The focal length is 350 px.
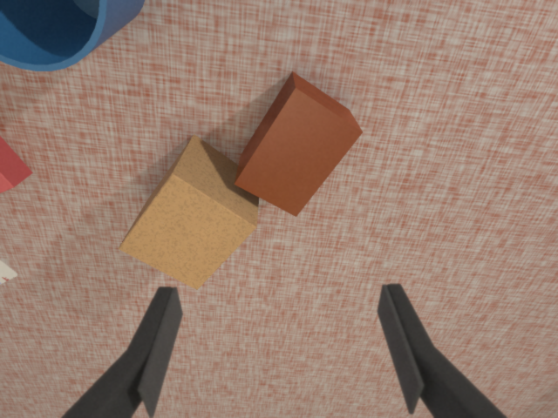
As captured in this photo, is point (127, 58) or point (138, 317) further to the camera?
point (138, 317)

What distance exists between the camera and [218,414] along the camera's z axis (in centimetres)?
51.0

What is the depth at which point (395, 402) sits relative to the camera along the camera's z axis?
1.627ft

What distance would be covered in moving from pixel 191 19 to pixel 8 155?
18.4cm

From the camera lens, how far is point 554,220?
0.328m

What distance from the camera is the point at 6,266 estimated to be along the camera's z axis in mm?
352

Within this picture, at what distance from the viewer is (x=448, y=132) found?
11.06 inches

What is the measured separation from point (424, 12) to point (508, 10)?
57 mm

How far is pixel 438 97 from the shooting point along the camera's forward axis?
266mm

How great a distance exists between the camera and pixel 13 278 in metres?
0.362

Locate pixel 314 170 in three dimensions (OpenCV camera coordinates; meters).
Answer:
(0.025, -0.027, 0.242)

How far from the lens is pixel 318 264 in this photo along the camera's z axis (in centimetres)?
35.5

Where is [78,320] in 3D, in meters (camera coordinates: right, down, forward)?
(-0.229, 0.127, 0.397)

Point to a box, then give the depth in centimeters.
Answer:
(193, 217), 23.7 centimeters

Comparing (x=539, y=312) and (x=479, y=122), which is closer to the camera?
(x=479, y=122)

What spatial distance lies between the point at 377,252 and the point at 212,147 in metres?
0.189

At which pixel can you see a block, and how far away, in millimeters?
(296, 145), 232 millimeters

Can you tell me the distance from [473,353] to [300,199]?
347 mm
